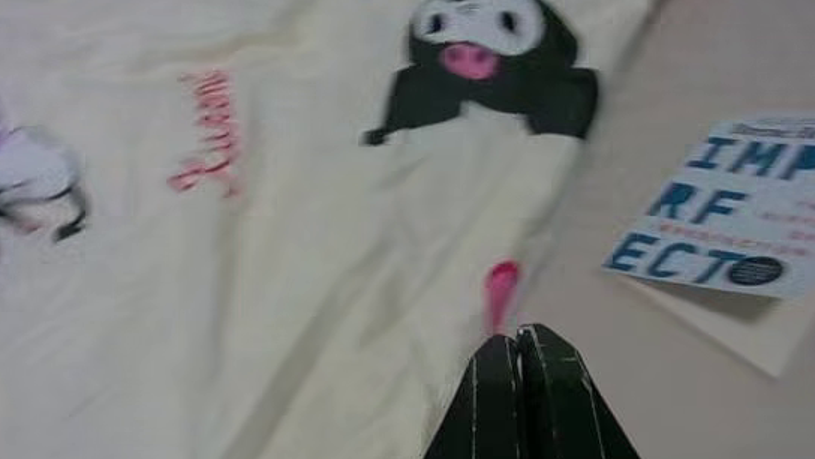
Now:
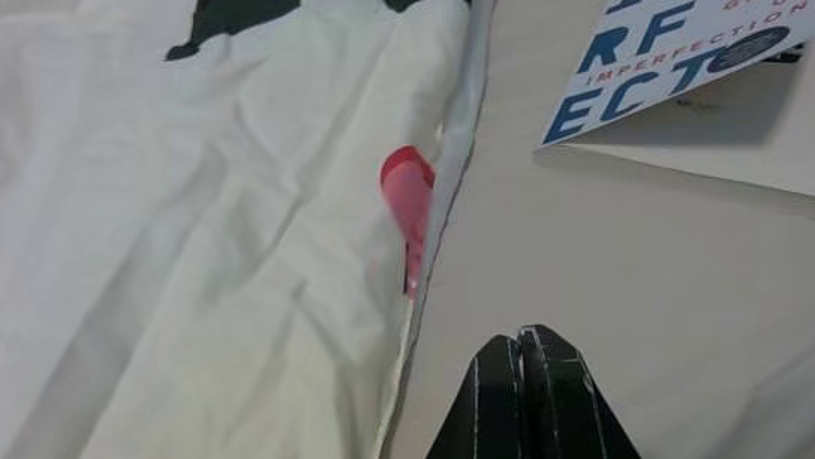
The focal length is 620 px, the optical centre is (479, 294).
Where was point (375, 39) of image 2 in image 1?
[508, 161]
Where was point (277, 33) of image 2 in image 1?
[442, 135]
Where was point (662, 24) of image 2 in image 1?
[717, 203]
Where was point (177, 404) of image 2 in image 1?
[335, 405]
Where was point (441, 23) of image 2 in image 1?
[558, 159]
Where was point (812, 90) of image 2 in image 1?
[804, 291]
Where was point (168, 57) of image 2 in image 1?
[364, 141]
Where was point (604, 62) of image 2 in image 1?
[668, 214]
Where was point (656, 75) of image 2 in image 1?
[695, 252]
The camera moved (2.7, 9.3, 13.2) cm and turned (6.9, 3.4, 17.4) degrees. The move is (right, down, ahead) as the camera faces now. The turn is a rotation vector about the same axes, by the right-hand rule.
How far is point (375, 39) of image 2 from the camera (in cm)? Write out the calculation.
Same point in image 1: (508, 161)
Lens distortion: small
With the camera's turn undone = (508, 161) rotated by (-6.9, -3.4, -17.4) degrees = (442, 239)
Shift in y = 239 − 39 = 200 px
Pixels from centre = 239 − 294 = -55 px
Depth = (focal length × move down − pixels from centre × move ahead) / shift = (620 × 9.3 − (-55) × 13.2) / 200 = (5766 − (-726)) / 200 = 6492 / 200 = 32.5 cm
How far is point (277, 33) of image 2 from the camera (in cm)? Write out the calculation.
Same point in image 1: (442, 135)
Lens distortion: small
With the camera's turn undone = (442, 135) rotated by (-6.9, -3.4, -17.4) degrees = (372, 234)
Shift in y = 234 − 33 = 201 px
Pixels from centre = 234 − 294 = -60 px
Depth = (focal length × move down − pixels from centre × move ahead) / shift = (620 × 9.3 − (-60) × 13.2) / 201 = (5766 − (-792)) / 201 = 6558 / 201 = 32.6 cm
